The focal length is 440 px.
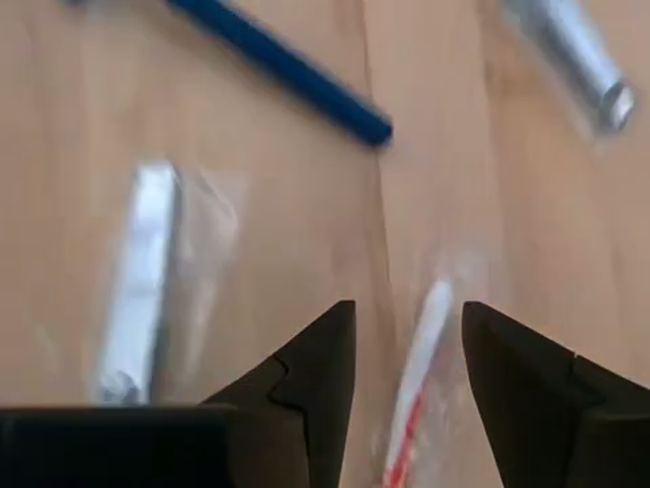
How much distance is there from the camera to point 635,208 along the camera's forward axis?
170mm

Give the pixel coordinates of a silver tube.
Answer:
(572, 57)

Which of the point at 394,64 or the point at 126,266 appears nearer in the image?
the point at 126,266

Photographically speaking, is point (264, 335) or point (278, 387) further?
point (264, 335)

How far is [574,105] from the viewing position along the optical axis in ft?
0.563

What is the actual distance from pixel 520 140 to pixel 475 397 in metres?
0.114

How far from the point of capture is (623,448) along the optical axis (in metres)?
0.045

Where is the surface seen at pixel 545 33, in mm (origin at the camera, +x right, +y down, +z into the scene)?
(90, -86, 170)

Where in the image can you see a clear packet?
(136, 277)

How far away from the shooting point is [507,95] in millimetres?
168

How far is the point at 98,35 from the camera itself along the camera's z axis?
0.486ft

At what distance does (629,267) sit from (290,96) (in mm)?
150

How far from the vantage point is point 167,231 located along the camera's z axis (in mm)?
143

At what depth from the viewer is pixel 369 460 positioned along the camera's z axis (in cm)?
14.4

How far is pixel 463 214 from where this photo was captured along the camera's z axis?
0.159m

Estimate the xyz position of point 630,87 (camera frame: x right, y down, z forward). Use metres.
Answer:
(0.133, -0.068, 0.177)

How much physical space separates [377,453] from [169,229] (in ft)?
0.326

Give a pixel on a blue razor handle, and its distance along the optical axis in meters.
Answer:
[290, 67], 0.146 meters

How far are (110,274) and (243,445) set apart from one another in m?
0.115

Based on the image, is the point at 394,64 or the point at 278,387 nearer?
the point at 278,387
